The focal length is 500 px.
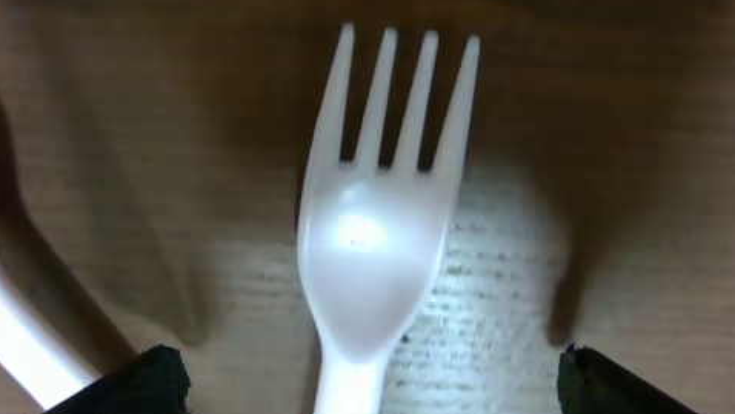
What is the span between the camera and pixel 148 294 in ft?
0.322

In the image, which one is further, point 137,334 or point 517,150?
point 137,334

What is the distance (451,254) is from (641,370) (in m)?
0.052

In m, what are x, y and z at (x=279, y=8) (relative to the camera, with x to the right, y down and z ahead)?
(-0.013, -0.029, 0.072)

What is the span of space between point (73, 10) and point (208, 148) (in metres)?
0.028

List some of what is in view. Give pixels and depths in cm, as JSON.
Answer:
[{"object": "white fork", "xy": [379, 228], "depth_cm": 8.3}]

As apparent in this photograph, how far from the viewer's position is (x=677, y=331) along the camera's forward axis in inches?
3.98

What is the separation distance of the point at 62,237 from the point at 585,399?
0.098m

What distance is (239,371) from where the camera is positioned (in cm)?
10.8

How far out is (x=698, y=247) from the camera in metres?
0.091

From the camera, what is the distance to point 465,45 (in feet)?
0.244

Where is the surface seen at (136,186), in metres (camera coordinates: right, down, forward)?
(-0.040, -0.003, 0.087)

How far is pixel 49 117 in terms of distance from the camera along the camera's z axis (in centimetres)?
8.1

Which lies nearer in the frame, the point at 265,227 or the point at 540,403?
the point at 265,227

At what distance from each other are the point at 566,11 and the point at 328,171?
0.141ft

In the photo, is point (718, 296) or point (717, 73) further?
point (718, 296)

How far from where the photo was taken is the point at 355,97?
78 millimetres

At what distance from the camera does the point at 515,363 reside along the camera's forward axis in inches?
4.16
